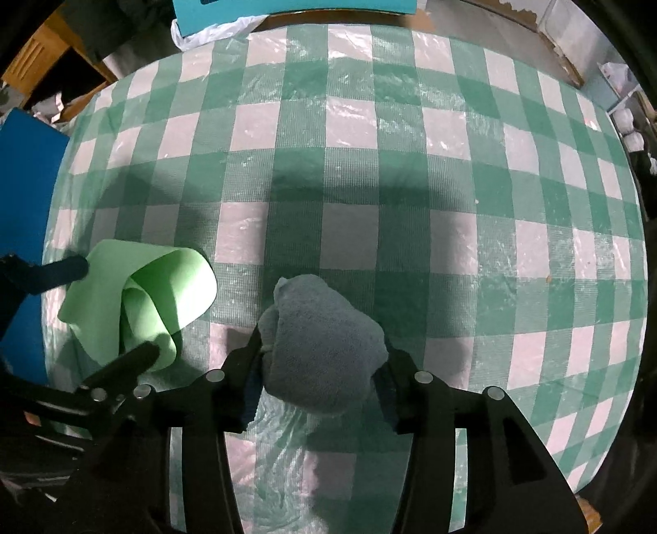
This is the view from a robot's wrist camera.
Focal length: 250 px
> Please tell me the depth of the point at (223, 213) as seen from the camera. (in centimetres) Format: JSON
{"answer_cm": 13}
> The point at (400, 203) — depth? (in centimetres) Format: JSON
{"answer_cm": 13}
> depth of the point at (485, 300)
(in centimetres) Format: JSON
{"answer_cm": 12}
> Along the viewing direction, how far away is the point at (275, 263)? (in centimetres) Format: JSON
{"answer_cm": 13}
